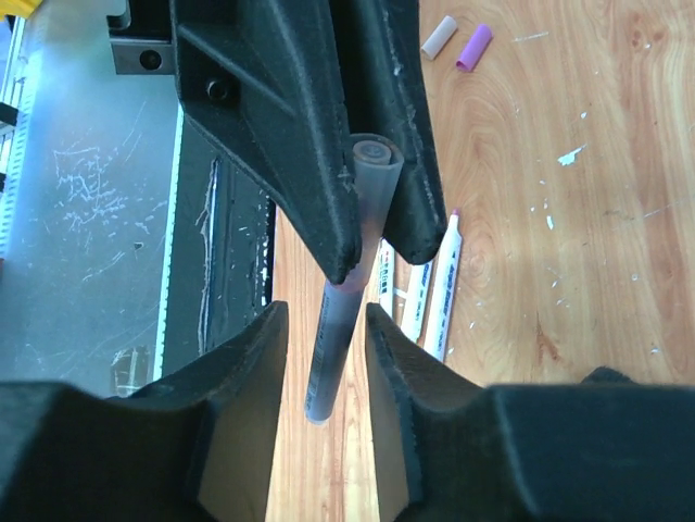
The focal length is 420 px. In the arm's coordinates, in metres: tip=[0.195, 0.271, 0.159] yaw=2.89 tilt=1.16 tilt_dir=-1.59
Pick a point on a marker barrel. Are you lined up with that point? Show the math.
Marker barrel: at (345, 310)
Spot straight below the gripper: (433, 335)
Error right in the picture ≈ 0.020 m (as if seen from straight overhead; perspective puts the point's pixel left of the landing spot)
Error up in the picture ≈ -0.003 m
Picture right, in the arm's axes = (cos(yaw), sin(yaw)) = (cos(2.89), sin(2.89)) = (-0.969, 0.249)
Picture up, in the arm's axes = (-sin(yaw), cos(yaw)) = (-0.249, -0.969)
Move = error right × picture right + error up × picture up = 0.020 × (-0.969, 0.249) + (-0.003) × (-0.249, -0.969) = (-0.019, 0.008) m
Target = tip + move = (0.195, 0.271) + (-0.019, 0.008) = (0.176, 0.279) m
Distance to move = √((-0.019)² + 0.008²) = 0.021 m
Lined up (within 0.02 m)? 0.021 ≥ 0.02, so no
